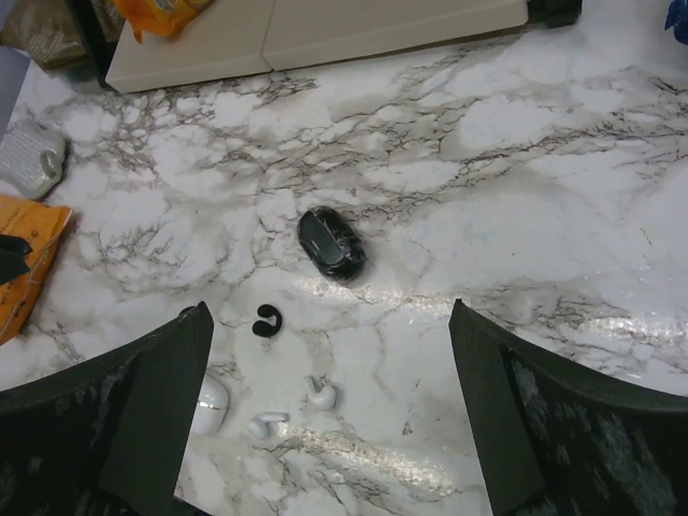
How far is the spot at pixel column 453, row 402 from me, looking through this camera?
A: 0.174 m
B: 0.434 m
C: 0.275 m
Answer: C
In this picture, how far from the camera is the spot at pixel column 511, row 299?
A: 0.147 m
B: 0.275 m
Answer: B
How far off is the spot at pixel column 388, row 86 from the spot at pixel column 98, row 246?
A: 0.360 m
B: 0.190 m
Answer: A
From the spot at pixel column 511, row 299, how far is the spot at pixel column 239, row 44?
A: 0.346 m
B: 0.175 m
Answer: A
